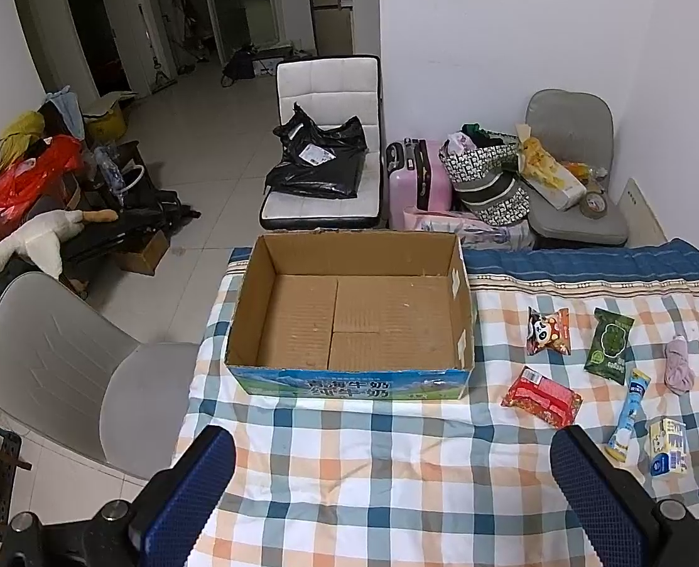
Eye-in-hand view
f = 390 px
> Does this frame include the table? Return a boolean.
True
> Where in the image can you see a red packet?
x=542, y=406
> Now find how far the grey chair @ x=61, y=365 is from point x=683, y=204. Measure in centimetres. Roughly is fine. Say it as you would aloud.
One hundred eighty-one centimetres
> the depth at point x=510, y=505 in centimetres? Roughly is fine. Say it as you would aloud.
Forty-two centimetres
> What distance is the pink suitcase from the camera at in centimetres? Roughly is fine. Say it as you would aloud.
One hundred thirty centimetres
